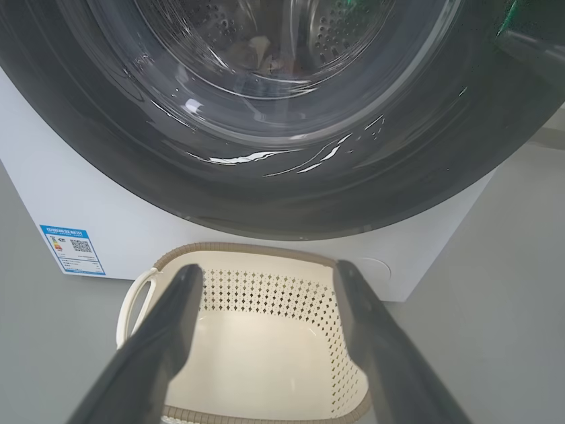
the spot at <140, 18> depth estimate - 29.3 centimeters
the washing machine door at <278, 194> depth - 35.0 centimeters
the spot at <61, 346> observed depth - 46.1 centimeters
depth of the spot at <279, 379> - 46.6 centimeters
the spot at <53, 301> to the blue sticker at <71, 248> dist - 10.7 centimeters
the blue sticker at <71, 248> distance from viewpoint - 47.7 centimeters
